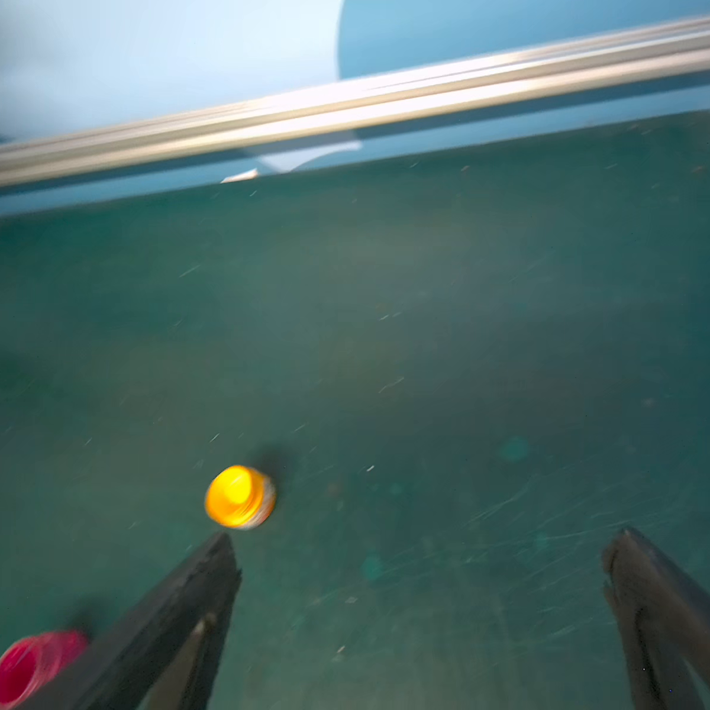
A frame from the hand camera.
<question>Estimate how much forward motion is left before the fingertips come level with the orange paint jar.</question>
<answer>12.9cm or so.</answer>
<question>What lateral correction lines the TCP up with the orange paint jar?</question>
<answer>Best guess: 11.9cm left.</answer>
